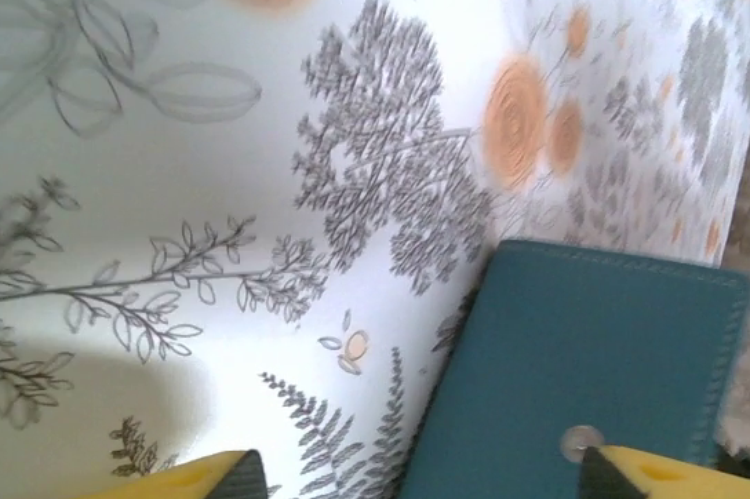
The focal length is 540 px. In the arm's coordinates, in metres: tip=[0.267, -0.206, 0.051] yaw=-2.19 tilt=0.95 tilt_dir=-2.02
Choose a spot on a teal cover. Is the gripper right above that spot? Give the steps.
Teal cover: pixel (618, 343)
Spot straight below the gripper: (278, 403)
Offset right in the picture ≈ 0.072 m
Offset up in the picture ≈ -0.001 m
Picture right, in the arm's axes = (cos(yaw), sin(yaw)) = (cos(-2.19), sin(-2.19)) = (-0.580, -0.814)
Picture up, in the arm's axes = (-sin(yaw), cos(yaw)) = (0.814, -0.580)
Move = offset right · picture right + offset up · picture up = 0.072 · (-0.580, -0.814) + (-0.001) · (0.814, -0.580) = (-0.043, -0.058) m
New position = tip + move = (0.267, -0.206) + (-0.043, -0.058) = (0.224, -0.264) m
Length of the move = √((-0.043)² + (-0.058)²) = 0.072 m
Lined up (within 0.02 m)? 0.072 ≥ 0.02, so no
